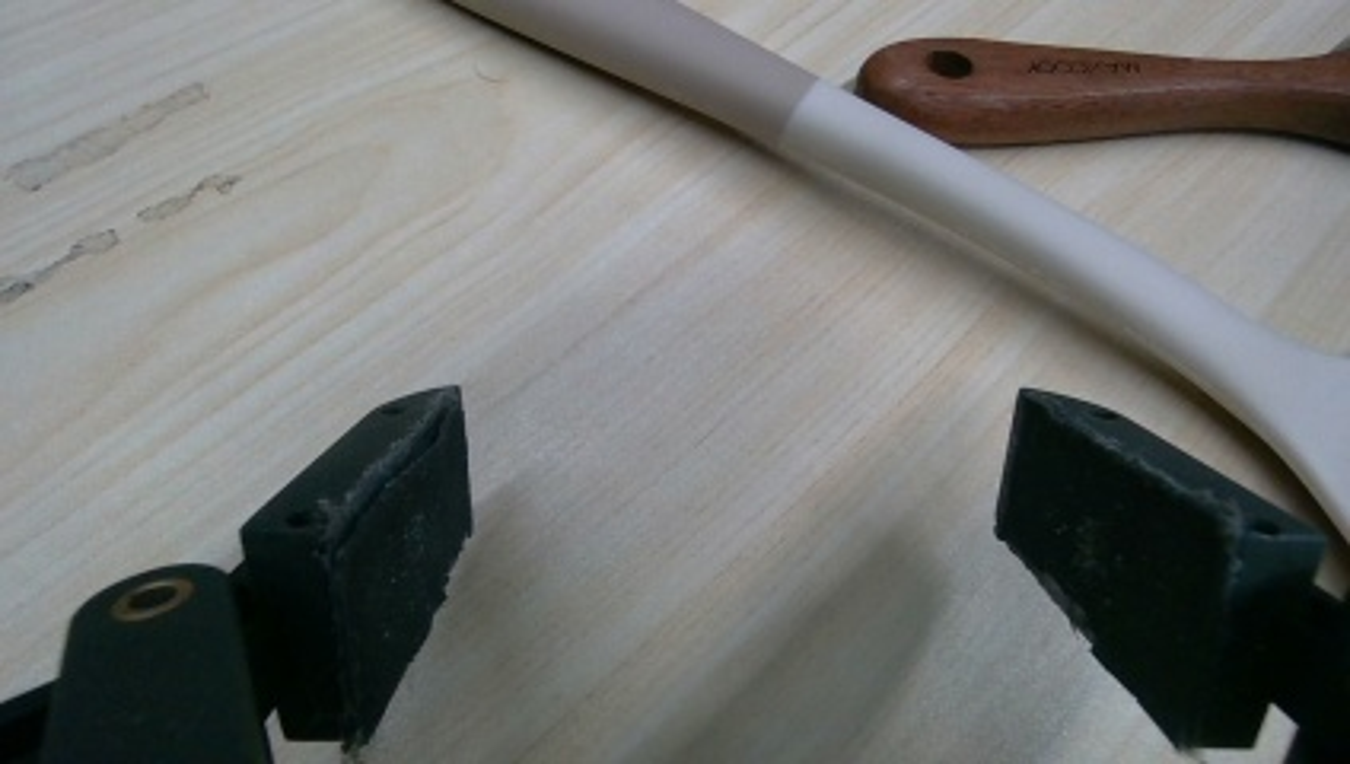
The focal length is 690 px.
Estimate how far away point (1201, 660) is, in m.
0.063
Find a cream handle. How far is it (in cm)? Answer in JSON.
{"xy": [956, 192], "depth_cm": 12.4}
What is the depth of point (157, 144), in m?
0.137
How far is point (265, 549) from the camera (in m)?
0.061
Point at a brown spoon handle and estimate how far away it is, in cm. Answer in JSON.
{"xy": [1115, 93], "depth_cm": 14.2}
